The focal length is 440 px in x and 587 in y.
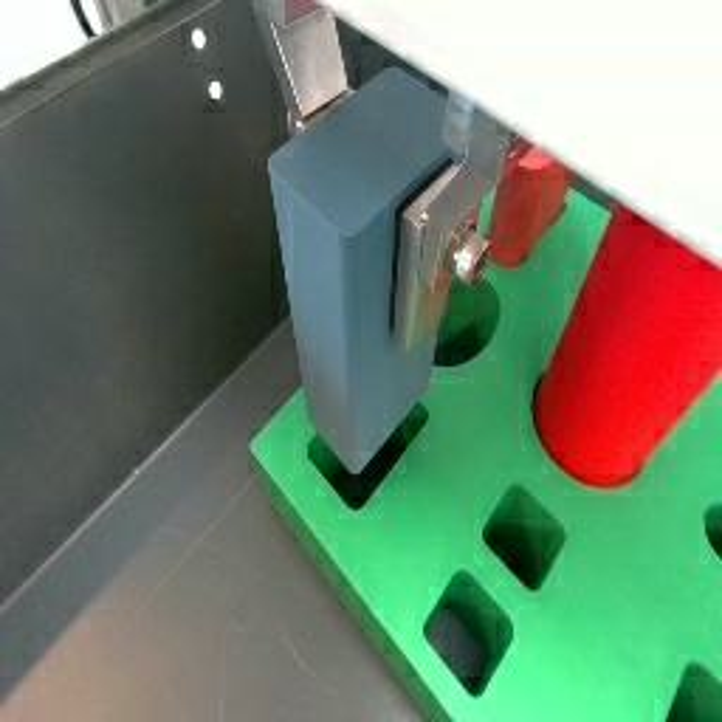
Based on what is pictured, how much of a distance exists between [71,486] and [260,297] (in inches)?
5.22

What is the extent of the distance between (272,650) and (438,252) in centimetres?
17.5

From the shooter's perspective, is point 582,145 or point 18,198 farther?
point 18,198

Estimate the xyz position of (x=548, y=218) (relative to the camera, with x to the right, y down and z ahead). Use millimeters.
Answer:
(113, -61, 252)

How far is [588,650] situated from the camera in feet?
0.540

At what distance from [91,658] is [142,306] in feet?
0.440

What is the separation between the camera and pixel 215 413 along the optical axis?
27.2 cm

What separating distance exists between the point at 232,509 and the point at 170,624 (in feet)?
0.169

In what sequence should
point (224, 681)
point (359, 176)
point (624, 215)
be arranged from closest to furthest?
point (359, 176), point (624, 215), point (224, 681)

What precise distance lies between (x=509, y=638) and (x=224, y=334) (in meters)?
0.198

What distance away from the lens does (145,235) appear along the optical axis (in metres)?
0.225

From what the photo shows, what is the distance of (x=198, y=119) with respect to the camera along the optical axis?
22.8 centimetres

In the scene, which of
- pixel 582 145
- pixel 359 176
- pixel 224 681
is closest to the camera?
pixel 582 145

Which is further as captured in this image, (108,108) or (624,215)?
(108,108)

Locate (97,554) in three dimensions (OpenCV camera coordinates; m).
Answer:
(-0.138, 0.078, 0.236)

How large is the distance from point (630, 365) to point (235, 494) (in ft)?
0.647

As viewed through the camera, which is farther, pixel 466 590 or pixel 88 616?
pixel 88 616

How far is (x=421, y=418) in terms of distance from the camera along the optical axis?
222 millimetres

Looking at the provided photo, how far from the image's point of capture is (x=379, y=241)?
0.110 metres

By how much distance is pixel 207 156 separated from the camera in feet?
0.774

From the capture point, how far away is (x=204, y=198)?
0.242m

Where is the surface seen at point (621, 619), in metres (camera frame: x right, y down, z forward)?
(0.104, 0.075, 0.169)

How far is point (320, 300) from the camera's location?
0.126 metres
